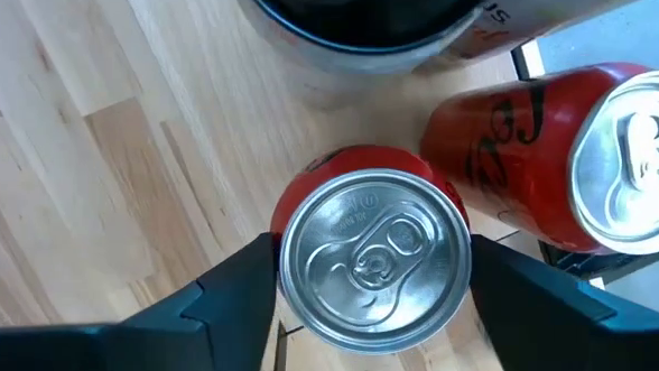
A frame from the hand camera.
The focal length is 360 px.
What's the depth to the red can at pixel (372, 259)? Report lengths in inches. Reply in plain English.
The red can at pixel (372, 259) sits 3.9in from the camera.
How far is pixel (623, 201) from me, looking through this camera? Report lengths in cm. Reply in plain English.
In camera coordinates, pixel (623, 201) has a depth of 9.9cm.
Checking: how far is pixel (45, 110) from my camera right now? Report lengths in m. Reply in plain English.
In this image, the depth of pixel (45, 110) is roughly 0.248m.
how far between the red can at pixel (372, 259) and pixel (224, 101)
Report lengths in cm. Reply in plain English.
Measured point to point, the red can at pixel (372, 259) and pixel (224, 101) are 15.1cm apart.
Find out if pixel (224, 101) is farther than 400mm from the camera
No
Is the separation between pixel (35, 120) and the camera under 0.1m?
No
